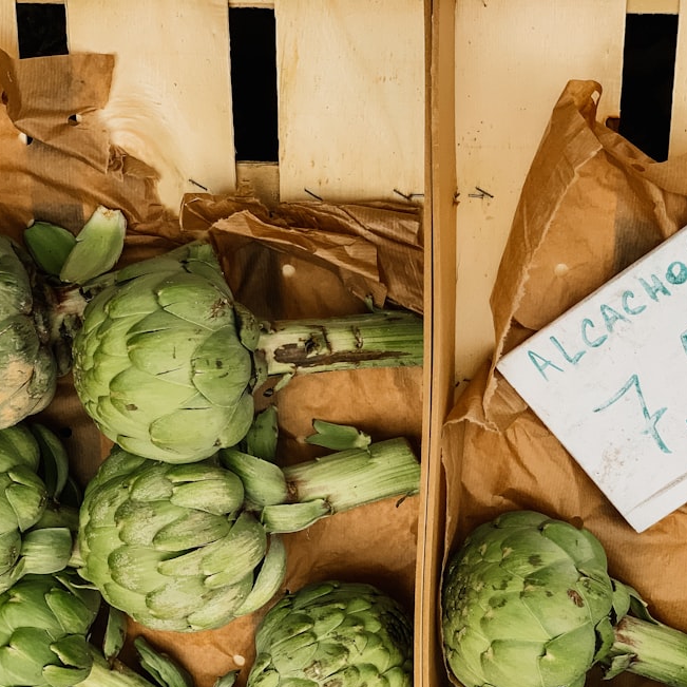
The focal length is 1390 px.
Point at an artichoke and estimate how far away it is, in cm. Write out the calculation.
Position in the image: (206, 354)
Opposite edges: (76, 366), (421, 335)
Apparent size = √((421 - 76)² + (366 - 335)²) = 346 px
Real size ≈ 16.4 cm
Distance from the camera = focal length · real size / apparent size = 1390 · 16.4 / 346 = 65.9 cm
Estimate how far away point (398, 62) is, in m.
0.706
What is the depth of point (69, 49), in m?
0.725
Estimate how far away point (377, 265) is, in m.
0.715
